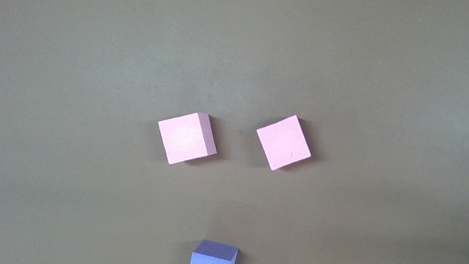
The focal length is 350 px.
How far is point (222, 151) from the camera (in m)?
0.566
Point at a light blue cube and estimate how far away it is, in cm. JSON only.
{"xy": [213, 258], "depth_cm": 53.0}
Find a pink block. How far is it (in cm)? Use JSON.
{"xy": [284, 143], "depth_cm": 50.1}
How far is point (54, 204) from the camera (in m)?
0.589
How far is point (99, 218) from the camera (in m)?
0.590
